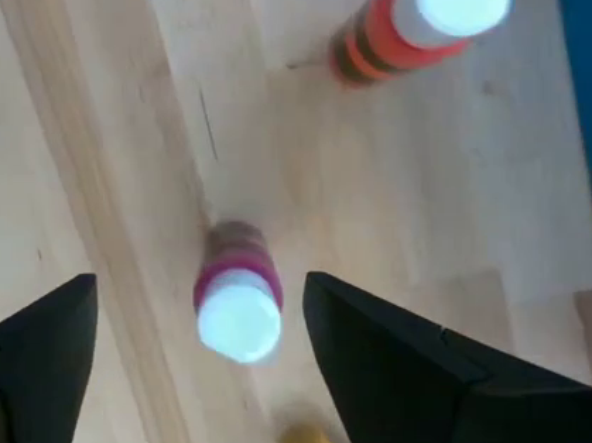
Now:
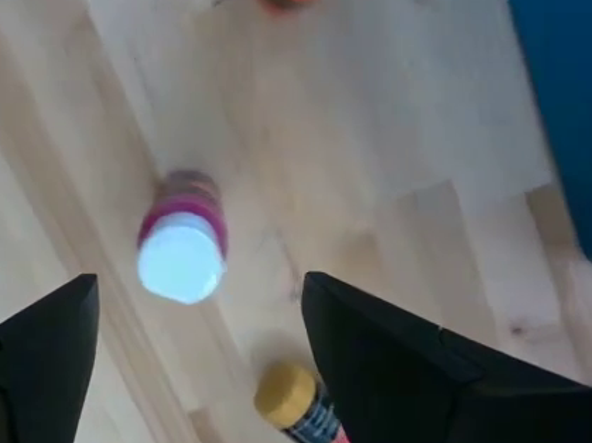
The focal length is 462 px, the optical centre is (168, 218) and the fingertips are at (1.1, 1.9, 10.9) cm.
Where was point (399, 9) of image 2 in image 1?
[469, 99]
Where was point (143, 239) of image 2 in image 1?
[204, 289]
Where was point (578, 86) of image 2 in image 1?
out of view
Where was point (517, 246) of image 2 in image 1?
[560, 342]
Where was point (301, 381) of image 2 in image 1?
out of view
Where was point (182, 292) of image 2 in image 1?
[237, 348]
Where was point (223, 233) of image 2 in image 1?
[278, 291]
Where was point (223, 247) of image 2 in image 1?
[280, 307]
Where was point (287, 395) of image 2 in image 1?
out of view
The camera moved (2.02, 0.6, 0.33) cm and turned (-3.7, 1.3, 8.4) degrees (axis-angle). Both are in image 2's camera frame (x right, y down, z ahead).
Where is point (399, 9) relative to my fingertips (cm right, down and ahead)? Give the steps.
In image 1: (469, 99)
Lens distortion: small
Corrected for the turn = (469, 99) rotated by (3.7, -1.3, -8.4) degrees = (438, 26)
Disparity in x = 438 − 399 = 39 px
Pixels from centre = 438 − 168 = 270 px
Depth = (focal length × move right − pixels from centre × move ahead) / disparity = (462 × 2.02 − 270 × 0.33) / 39 = (933.24 − 89.1) / 39 = 844.14 / 39 = 21.6 cm
Right of the camera ≈ 10.9 cm
Down from the camera ≈ -9.9 cm
Offset = (right, down, depth) − fingertips = (10.9, -9.9, 21.6) − (1.1, 1.9, 10.9) = (9.8, -11.8, 10.7) cm
Would the fingertips close on that exact spot? no
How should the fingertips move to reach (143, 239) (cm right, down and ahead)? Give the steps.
In image 1: (204, 289)
Lens distortion: small
Corrected for the turn = (204, 289) rotated by (3.7, -1.3, -8.4) degrees = (201, 254)
Disparity in x = 201 − 143 = 58 px
Pixels from centre = 201 − 168 = 33 px
Depth = (focal length × move right − pixels from centre × move ahead) / disparity = (462 × 2.02 − 33 × 0.33) / 58 = (933.24 − 10.89) / 58 = 922.35 / 58 = 15.9 cm
Right of the camera = (x − centre x) × depth / focal length = (143 − 168) × 15.9 / 462 = -0.9 cm
Down from the camera = (y − centre y) × depth / focal length = (239 − 218) × 15.9 / 462 = 0.7 cm
Offset = (right, down, depth) − fingertips = (-0.9, 0.7, 15.9) − (1.1, 1.9, 10.9) = (-2.0, -1.2, 5.0) cm
Would the fingertips close on that exact spot? no
